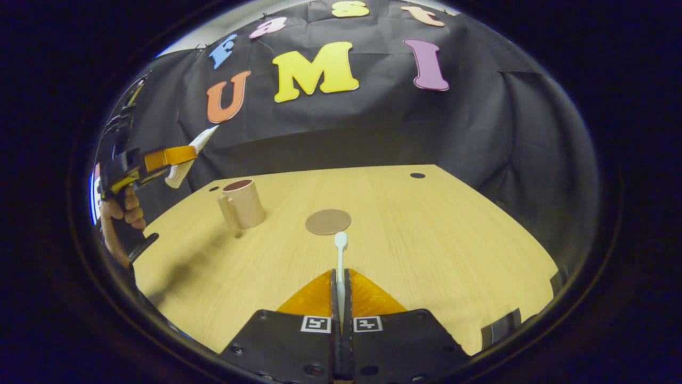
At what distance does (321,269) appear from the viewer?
0.218 metres

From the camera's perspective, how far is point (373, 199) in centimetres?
41.0

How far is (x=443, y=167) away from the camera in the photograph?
634 mm

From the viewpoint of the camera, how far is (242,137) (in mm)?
626

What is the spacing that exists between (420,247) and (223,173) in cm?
90.3

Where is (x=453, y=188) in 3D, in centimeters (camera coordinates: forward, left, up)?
(42.8, -32.7, 2.7)

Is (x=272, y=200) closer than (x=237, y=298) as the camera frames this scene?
No

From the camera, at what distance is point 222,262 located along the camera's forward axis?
8.77 inches

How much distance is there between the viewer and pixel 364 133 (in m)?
0.605

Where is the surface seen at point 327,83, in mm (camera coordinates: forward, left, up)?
(528, 59, 503)

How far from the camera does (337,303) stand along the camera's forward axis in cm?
8.9

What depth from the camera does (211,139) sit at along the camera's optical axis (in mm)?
627

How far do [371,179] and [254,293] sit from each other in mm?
480

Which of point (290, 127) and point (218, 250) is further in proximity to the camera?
point (290, 127)

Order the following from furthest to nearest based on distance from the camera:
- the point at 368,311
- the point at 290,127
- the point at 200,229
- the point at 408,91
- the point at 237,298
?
the point at 290,127, the point at 408,91, the point at 200,229, the point at 237,298, the point at 368,311

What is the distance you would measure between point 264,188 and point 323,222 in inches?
13.15

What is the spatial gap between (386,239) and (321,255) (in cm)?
10.9

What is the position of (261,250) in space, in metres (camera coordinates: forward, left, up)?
(0.257, 0.141, -0.107)

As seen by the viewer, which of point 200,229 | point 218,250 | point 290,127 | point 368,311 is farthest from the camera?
point 290,127

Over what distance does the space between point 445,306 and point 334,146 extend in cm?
65.1

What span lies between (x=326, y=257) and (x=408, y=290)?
5.19 inches

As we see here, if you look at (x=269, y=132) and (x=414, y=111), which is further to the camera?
(x=269, y=132)

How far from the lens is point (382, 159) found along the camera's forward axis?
0.657 meters
